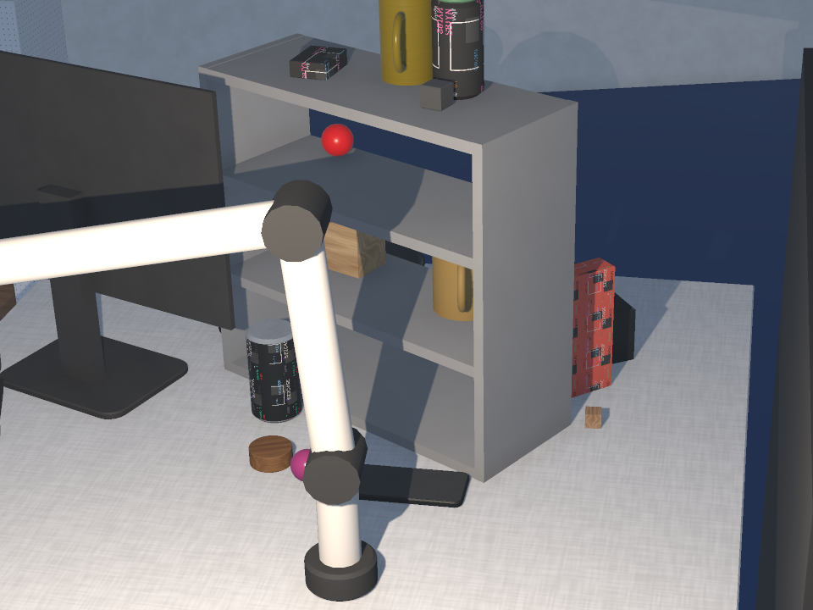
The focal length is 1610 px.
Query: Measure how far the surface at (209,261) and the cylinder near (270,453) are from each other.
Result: Around 0.25 m.
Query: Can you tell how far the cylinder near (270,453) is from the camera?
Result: Around 1.97 m.
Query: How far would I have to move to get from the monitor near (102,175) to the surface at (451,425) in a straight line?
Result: Around 0.54 m.
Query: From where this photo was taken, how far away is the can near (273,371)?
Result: Around 2.04 m.
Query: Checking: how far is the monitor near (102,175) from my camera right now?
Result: Around 2.03 m.
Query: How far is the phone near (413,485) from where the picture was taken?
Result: Around 1.92 m.
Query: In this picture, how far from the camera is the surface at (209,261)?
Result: Around 1.99 m.
